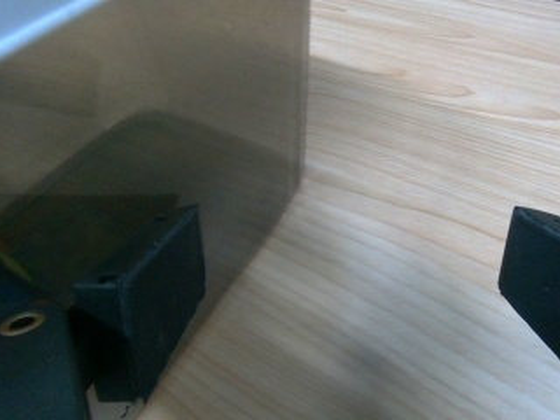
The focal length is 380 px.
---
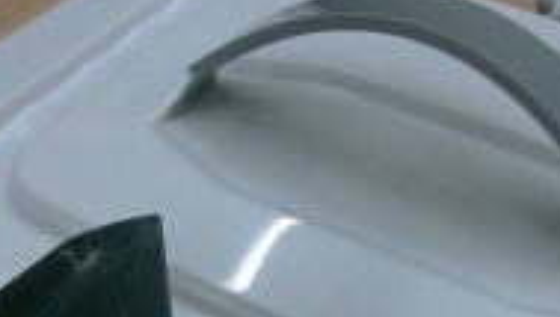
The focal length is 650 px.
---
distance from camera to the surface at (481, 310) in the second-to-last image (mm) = 137
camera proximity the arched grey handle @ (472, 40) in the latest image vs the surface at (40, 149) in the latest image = arched grey handle @ (472, 40) in the latest image
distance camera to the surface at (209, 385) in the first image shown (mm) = 135
